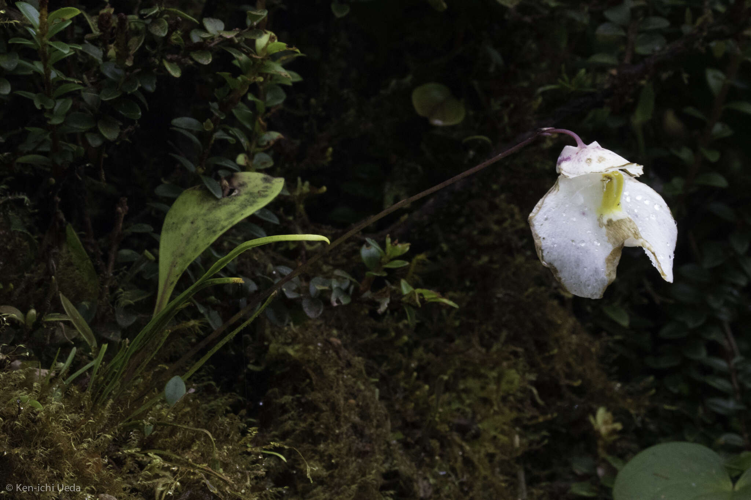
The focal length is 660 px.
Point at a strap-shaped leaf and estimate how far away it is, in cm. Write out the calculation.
Pixel: (207, 222)
Edges: (154, 310), (259, 173)
Size in pixels = √((259 - 154)² + (310 - 173)²) = 173 px
Physical size ≈ 5.0 cm
Depth = focal length × physical size / size in pixels = 660 × 5.0 / 173 = 19.1 cm
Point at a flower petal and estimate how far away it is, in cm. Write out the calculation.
Pixel: (576, 236)
Edges: (561, 176), (591, 297)
Size in pixels = √((591 - 561)² + (297 - 176)²) = 125 px
Physical size ≈ 3.1 cm
Depth = focal length × physical size / size in pixels = 660 × 3.1 / 125 = 16.4 cm
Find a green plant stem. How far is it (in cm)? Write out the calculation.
Pixel: (345, 237)
Edges: (165, 375), (556, 129)
Size in pixels = √((556 - 165)² + (375 - 129)²) = 462 px
Physical size ≈ 12.7 cm
Depth = focal length × physical size / size in pixels = 660 × 12.7 / 462 = 18.1 cm
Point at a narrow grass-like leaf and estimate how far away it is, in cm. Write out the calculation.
Pixel: (79, 321)
Edges: (60, 292), (95, 349)
Size in pixels = √((95 - 60)² + (349 - 292)²) = 67 px
Physical size ≈ 1.8 cm
Depth = focal length × physical size / size in pixels = 660 × 1.8 / 67 = 17.7 cm
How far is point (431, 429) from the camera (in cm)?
25.1
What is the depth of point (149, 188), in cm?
26.5
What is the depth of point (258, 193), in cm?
19.9
